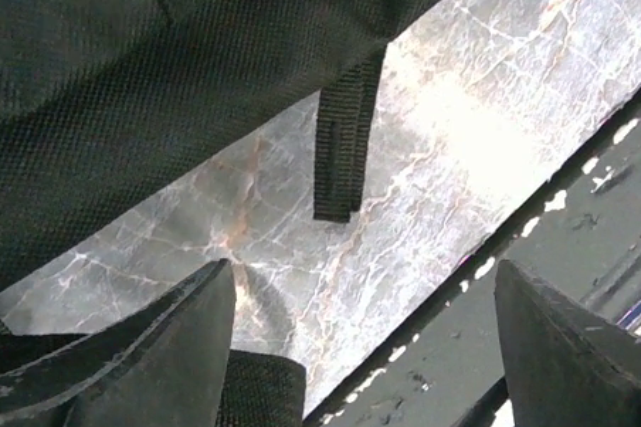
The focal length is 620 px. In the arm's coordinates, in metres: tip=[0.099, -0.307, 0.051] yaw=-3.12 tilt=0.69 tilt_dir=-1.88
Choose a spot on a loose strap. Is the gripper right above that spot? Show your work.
Loose strap: pixel (343, 142)
Where the gripper would land: (330, 228)
Error right in the image ≈ 0.004 m
Error up in the image ≈ 0.027 m
Image right, in the arm's axes = (cos(yaw), sin(yaw)) = (cos(-3.12), sin(-3.12)) = (-1.000, -0.022)
Image up, in the arm's axes = (-sin(yaw), cos(yaw)) = (0.022, -1.000)
Move = error right · image right + error up · image up = 0.004 · (-1.000, -0.022) + 0.027 · (0.022, -1.000) = (-0.003, -0.027) m
New position = tip + move = (0.099, -0.307) + (-0.003, -0.027) = (0.096, -0.334) m
Length of the move = √((-0.003)² + (-0.027)²) = 0.027 m
Lined up (within 0.02 m)? 0.027 ≥ 0.02, so no
